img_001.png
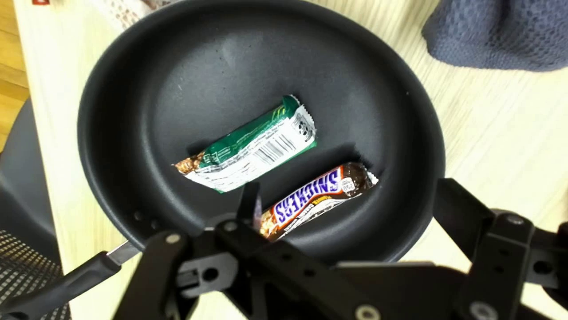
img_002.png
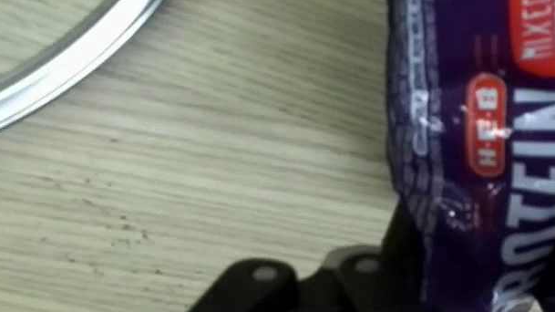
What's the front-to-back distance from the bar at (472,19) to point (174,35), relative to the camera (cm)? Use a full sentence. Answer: Taking the bar at (472,19) as the reference, point (174,35) is farther away by 8.0 centimetres.
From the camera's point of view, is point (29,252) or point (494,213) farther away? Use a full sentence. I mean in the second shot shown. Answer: Between point (494,213) and point (29,252), the one lying at greater depth is point (29,252).
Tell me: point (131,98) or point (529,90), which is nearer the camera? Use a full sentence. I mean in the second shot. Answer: Between point (131,98) and point (529,90), the lens is nearest to point (529,90).
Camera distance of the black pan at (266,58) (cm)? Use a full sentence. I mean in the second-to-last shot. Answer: Seen from the camera, the black pan at (266,58) lies at a depth of 25.9 centimetres.
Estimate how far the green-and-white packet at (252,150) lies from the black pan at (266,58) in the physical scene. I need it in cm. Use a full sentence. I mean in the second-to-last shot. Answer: A straight line from the black pan at (266,58) to the green-and-white packet at (252,150) would be 7.4 centimetres long.
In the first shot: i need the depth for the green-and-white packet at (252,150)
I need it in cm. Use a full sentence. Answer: The green-and-white packet at (252,150) is at a depth of 26.7 centimetres.
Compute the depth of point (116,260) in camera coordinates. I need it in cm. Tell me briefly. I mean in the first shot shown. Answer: Measured from the camera, point (116,260) is 30.2 centimetres away.
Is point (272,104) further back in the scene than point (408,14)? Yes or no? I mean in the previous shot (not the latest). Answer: Yes
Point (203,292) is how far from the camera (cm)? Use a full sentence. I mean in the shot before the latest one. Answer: The distance from the camera to point (203,292) comes out to 11.7 centimetres.
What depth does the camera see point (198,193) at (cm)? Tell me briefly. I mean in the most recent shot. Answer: Along the camera's viewing axis, point (198,193) is 21.2 centimetres out.
